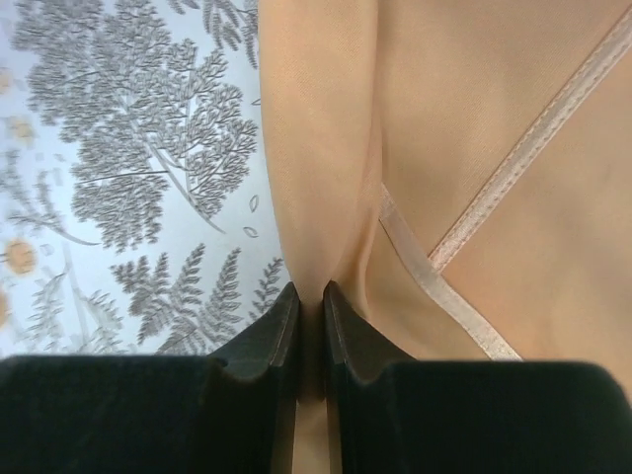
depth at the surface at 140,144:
17.9 cm
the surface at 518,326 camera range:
13.7 cm
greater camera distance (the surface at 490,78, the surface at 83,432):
The surface at 490,78
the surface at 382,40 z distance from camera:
14.1 cm
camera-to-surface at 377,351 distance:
8.2 cm
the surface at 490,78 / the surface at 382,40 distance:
4.1 cm
